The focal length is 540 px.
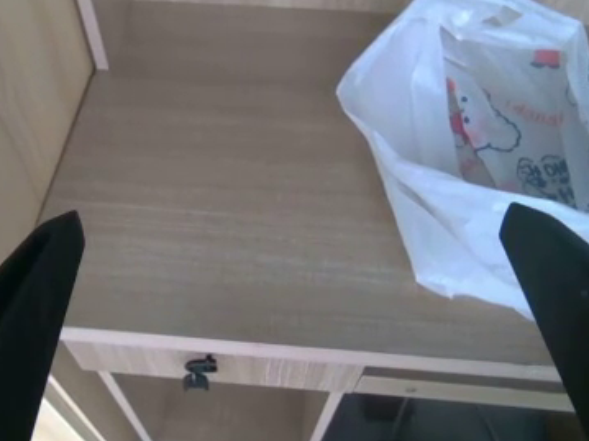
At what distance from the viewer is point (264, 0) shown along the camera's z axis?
69.2 centimetres

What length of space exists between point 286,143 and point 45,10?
253mm

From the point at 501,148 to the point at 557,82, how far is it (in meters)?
0.088

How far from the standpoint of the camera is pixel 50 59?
487 mm

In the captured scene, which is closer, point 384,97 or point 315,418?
point 384,97

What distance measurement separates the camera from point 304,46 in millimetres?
660

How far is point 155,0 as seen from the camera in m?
0.691

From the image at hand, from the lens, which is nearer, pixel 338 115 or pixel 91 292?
pixel 91 292

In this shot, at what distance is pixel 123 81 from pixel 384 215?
320 mm

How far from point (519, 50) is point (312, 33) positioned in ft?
0.749

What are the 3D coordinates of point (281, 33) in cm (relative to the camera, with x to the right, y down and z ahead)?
(-1.8, -22.3, 67.2)

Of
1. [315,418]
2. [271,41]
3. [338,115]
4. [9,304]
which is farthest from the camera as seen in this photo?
[315,418]

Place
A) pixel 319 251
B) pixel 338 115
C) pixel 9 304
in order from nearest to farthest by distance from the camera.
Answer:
1. pixel 9 304
2. pixel 319 251
3. pixel 338 115

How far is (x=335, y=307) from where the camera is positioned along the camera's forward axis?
45.6 centimetres

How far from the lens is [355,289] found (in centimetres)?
46.9

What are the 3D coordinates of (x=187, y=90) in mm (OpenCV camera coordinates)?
(-118, -140, 598)

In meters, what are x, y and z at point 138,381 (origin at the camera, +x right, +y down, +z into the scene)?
(-0.218, 0.224, 0.736)

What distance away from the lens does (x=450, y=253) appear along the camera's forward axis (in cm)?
44.3

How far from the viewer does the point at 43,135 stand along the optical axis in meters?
0.483

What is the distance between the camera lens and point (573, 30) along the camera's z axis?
56.5 cm

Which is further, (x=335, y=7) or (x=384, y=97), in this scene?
(x=335, y=7)

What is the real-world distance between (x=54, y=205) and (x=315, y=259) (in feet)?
0.800

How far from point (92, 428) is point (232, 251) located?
0.377m
